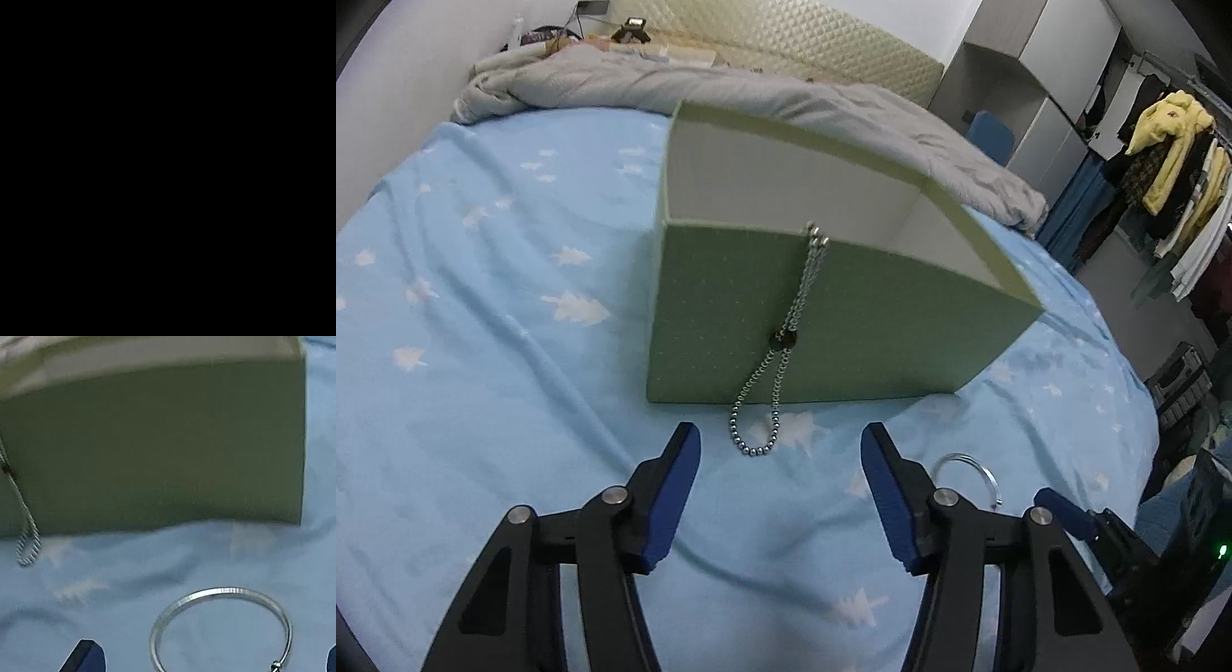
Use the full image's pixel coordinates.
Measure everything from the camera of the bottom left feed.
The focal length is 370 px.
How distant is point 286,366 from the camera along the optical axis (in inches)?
5.99

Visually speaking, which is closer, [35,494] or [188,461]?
[188,461]

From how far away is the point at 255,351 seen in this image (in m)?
0.31

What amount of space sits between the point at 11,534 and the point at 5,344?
1.50 metres

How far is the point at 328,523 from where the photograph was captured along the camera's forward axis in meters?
0.20

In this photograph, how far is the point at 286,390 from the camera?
0.523 ft

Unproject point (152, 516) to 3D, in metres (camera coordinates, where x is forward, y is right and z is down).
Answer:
(0.224, -0.010, 0.008)

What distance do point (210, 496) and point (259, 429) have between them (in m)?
0.05

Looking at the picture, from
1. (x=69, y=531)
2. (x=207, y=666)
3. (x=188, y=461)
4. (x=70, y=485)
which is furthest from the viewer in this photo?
(x=69, y=531)

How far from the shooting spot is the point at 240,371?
161mm

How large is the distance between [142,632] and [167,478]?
8.7 cm

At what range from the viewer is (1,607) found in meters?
0.20

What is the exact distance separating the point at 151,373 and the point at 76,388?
43 mm

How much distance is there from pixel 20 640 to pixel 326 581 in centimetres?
16.5

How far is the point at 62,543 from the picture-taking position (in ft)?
0.77

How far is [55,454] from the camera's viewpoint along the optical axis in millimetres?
210

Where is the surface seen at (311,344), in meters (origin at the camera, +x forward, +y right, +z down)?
(0.540, 0.231, -0.279)

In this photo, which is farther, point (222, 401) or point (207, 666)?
point (222, 401)

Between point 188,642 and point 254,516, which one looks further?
point 254,516

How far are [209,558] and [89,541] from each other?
82 millimetres

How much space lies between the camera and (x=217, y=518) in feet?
0.71

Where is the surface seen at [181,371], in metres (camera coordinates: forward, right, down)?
(0.168, 0.005, -0.064)

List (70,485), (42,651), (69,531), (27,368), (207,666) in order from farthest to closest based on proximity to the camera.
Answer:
(27,368), (69,531), (70,485), (42,651), (207,666)
